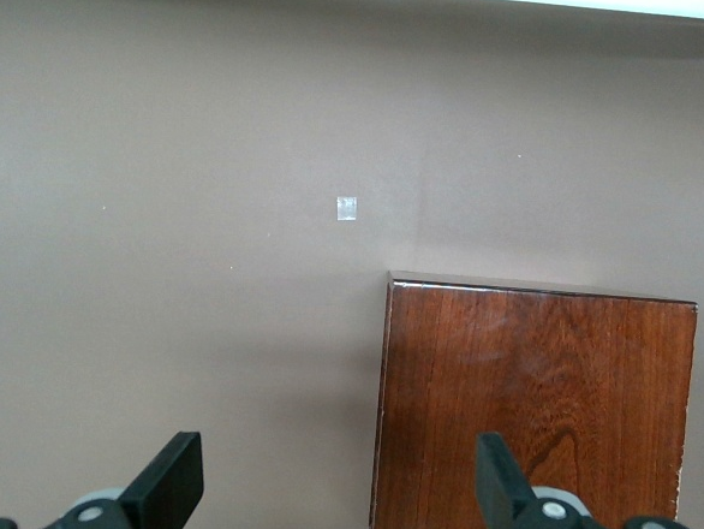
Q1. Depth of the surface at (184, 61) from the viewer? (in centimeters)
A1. 60.5 centimeters

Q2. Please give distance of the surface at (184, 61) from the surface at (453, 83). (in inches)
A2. 13.6 inches

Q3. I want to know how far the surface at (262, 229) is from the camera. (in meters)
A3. 0.604 meters

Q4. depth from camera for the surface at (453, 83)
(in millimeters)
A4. 590 millimeters

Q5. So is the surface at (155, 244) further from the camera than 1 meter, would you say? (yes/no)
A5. no

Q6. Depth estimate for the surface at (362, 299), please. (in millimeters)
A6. 599 millimeters

